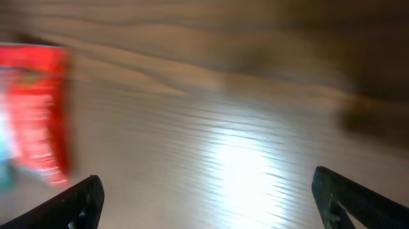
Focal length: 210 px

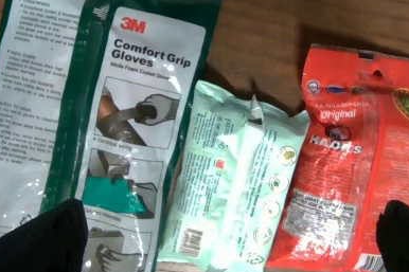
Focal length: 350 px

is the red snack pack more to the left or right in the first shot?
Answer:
left
